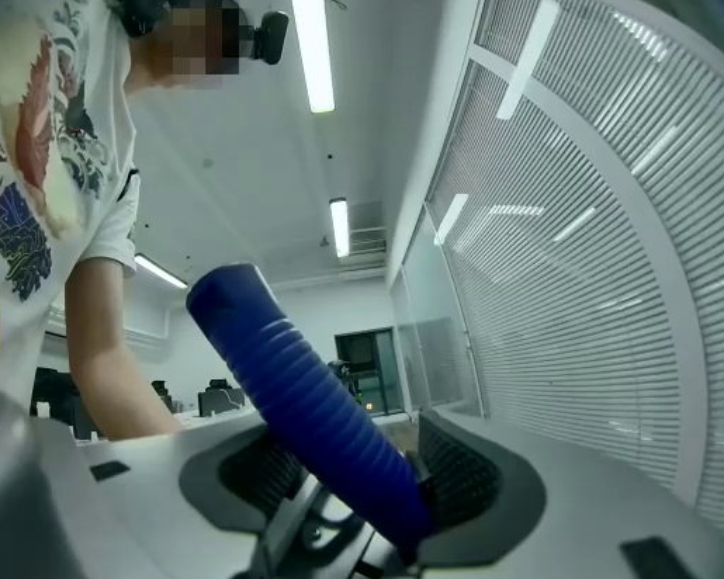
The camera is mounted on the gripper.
| distance camera to the surface at (343, 137) (m) | 2.47 |
| nearest to cam (the surface at (165, 307)|the surface at (464, 293)) | surface at (464, 293) |
| depth excess of the surface at (184, 181) over the surface at (409, 132) (m) | 0.36 |
| the surface at (515, 323) z-depth (m) | 0.99 |
| depth to the surface at (487, 294) (m) | 1.22 |
| straight-line distance the surface at (464, 293) to the surface at (515, 323) (m) | 0.53 |
